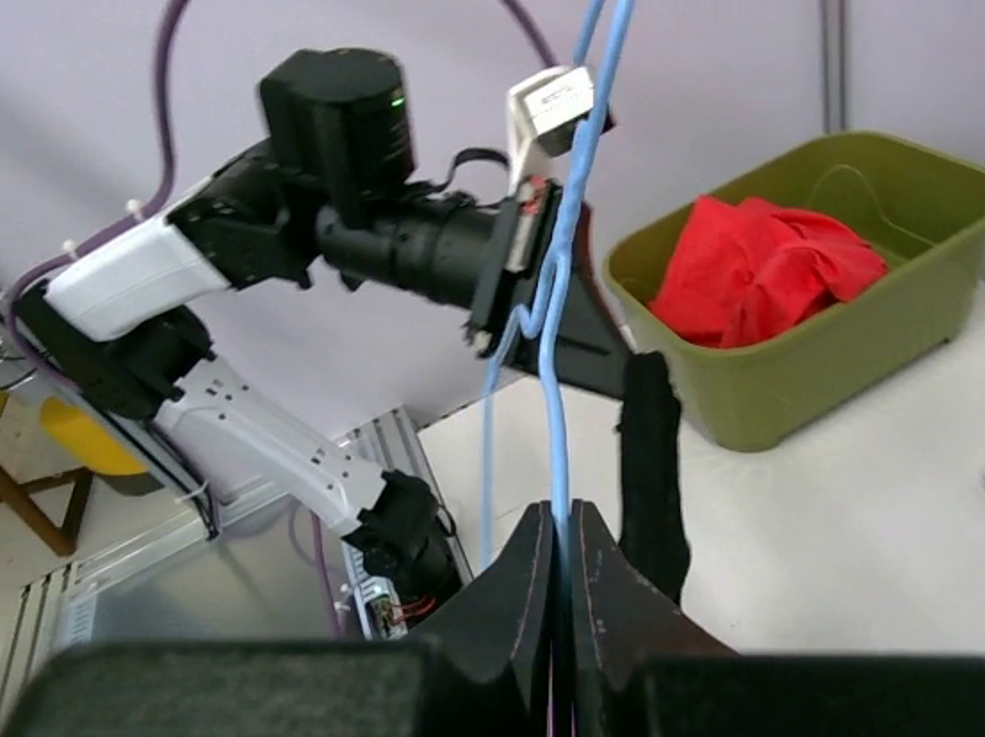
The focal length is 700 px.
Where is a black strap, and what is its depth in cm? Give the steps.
Pixel: (649, 463)
Edges: (620, 481), (679, 477)
Span in the image = sqrt((679 - 620)**2 + (481 - 477)**2) = 59 px
Real span ~ 3.2 cm
Distance from the camera = focal length * real span / span in the image = 700 * 3.2 / 59 = 38.0 cm
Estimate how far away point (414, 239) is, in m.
0.38
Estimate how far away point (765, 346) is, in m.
0.62
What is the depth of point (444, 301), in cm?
39.0
